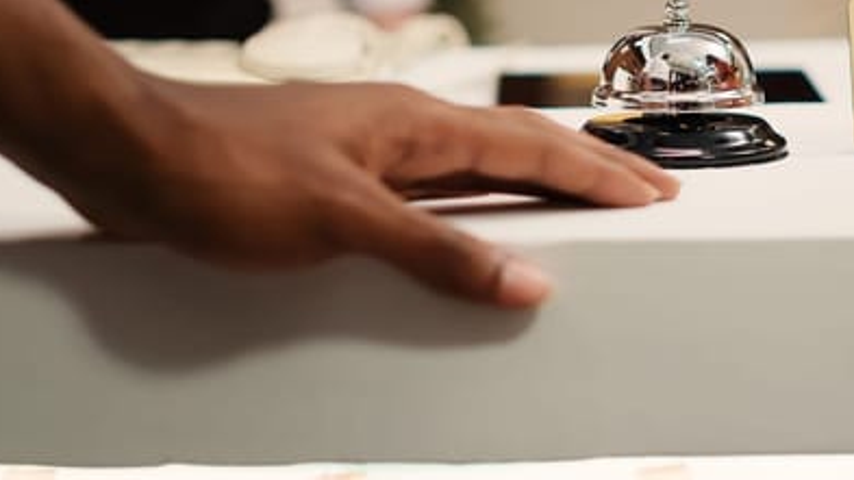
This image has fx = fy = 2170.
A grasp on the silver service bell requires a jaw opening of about 86 mm.
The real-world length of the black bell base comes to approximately 84 mm.
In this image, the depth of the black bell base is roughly 907 mm.
